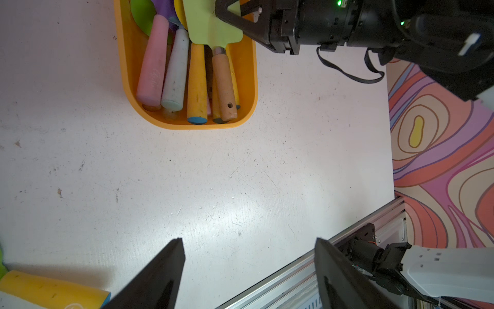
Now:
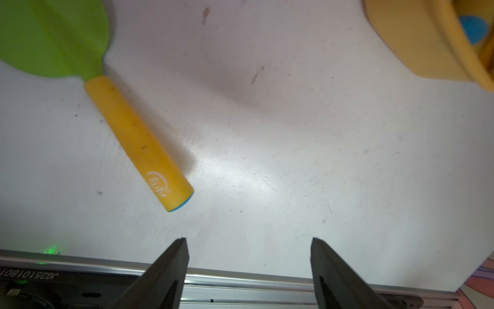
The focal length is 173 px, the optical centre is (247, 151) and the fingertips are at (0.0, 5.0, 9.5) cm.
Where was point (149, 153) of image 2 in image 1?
[60, 296]
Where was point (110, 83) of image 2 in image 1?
[14, 273]
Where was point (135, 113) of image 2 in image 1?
[40, 278]
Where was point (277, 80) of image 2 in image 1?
[133, 187]
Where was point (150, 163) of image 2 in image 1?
[63, 302]
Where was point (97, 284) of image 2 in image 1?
out of view
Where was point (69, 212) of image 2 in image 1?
out of view
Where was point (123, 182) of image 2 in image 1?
out of view
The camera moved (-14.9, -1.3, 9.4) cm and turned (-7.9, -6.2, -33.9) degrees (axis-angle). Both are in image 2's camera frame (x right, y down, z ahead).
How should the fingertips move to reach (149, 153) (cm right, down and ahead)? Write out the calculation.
In image 1: (60, 296)
Lens distortion: small
With the camera's turn undone = (60, 296) rotated by (7.9, 6.2, 33.9) degrees = (71, 148)
Disparity in x = 71 - 149 = -78 px
Pixels from centre = 71 - 247 = -176 px
Depth = (focal length * move right - pixels from centre * move ahead) / disparity = (173 * (-14.9) - (-176) * 9.4) / (-78) = (-2577.7 - (-1654.4)) / (-78) = -923.3 / (-78) = 11.8 cm
Right of the camera = (x - centre x) * depth / focal length = (149 - 247) * 11.8 / 173 = -6.7 cm
Down from the camera = (y - centre y) * depth / focal length = (153 - 151) * 11.8 / 173 = 0.1 cm
Offset = (right, down, depth) - fingertips = (-6.7, 0.1, 11.8) - (0.0, 5.0, 9.5) = (-6.7, -4.9, 2.3) cm
Between the fingers? no
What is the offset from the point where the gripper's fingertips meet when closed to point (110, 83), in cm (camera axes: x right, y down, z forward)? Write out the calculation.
In image 1: (14, 273)
Lens distortion: small
With the camera's turn undone = (14, 273) rotated by (7.9, 6.2, 33.9) degrees = (48, 111)
Disparity in x = 48 - 110 = -62 px
Pixels from centre = 48 - 247 = -199 px
Depth = (focal length * move right - pixels from centre * move ahead) / disparity = (173 * (-14.9) - (-199) * 9.4) / (-62) = (-2577.7 - (-1870.6)) / (-62) = -707.1 / (-62) = 11.4 cm
Right of the camera: about -9.1 cm
Down from the camera: about -4.3 cm
Offset = (right, down, depth) - fingertips = (-9.1, -4.3, 11.4) - (0.0, 5.0, 9.5) = (-9.1, -9.3, 1.9) cm
Between the fingers? no
